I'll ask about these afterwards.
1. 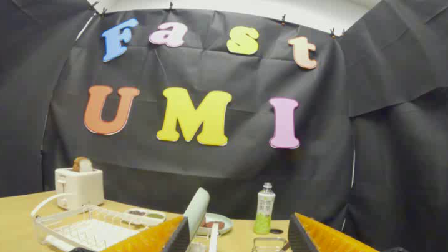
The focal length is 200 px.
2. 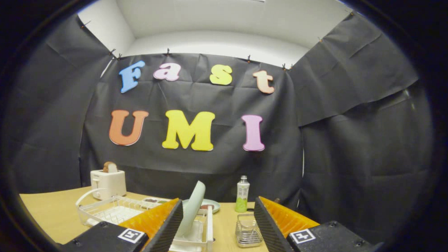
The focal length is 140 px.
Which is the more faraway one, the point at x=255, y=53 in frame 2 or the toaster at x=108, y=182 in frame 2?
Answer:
The farther one is the point at x=255, y=53 in frame 2.
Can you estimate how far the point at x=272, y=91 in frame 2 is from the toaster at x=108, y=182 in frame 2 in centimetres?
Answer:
Around 142 cm.
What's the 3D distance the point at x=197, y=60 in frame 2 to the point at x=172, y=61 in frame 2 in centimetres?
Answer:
Best guess: 24 cm.
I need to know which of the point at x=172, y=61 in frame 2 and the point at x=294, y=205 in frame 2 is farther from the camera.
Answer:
The point at x=172, y=61 in frame 2 is further.
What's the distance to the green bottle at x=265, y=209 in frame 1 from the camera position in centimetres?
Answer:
It's roughly 61 cm from the lens.
